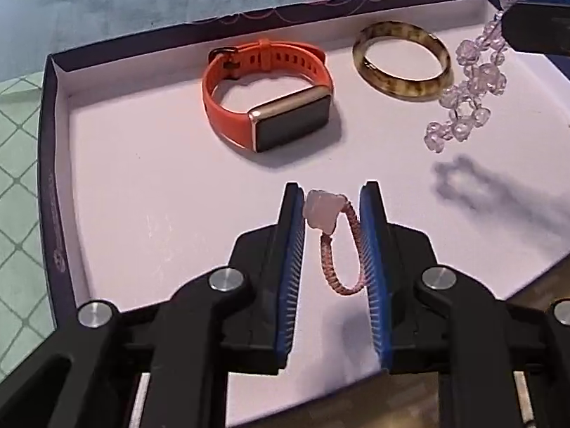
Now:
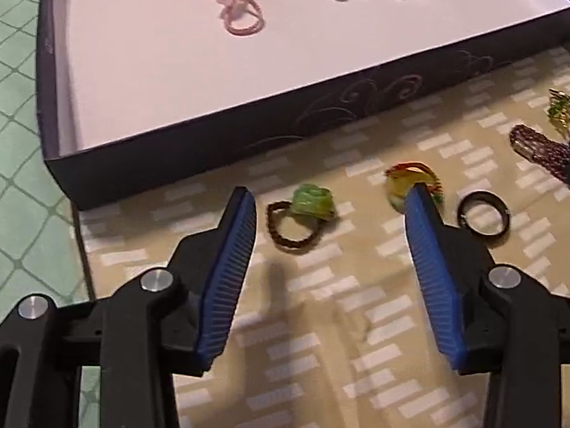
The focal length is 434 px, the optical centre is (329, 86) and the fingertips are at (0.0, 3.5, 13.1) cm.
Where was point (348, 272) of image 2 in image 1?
out of view
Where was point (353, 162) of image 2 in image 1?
[418, 400]
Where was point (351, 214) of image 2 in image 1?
out of view
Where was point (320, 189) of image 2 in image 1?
out of view
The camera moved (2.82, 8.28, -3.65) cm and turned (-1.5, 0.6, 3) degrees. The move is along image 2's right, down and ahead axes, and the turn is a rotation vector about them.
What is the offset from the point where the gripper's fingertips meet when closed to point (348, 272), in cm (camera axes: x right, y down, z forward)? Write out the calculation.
In image 1: out of view, so can't triangulate
Depth ~ 13.6 cm
Right of the camera ~ 0.7 cm
Down from the camera ~ 6.2 cm
From the fingertips = (right, down, depth) - fingertips = (0.7, 6.2, 13.6) - (0.0, 3.5, 13.1) = (0.7, 2.7, 0.5) cm
Would closing now pinch that exact spot? no
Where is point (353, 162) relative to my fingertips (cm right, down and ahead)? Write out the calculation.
In image 1: (418, 400)
Lens distortion: too large to triangulate
Depth ~ 17.0 cm
Right of the camera = (x - centre x) * depth / focal length = (353 - 329) * 17.0 / 434 = 0.9 cm
Down from the camera = (y - centre y) * depth / focal length = (162 - 86) * 17.0 / 434 = 3.0 cm
From the fingertips = (right, down, depth) - fingertips = (0.9, 3.0, 17.0) - (0.0, 3.5, 13.1) = (0.9, -0.5, 3.9) cm
Would closing now pinch that exact spot? no
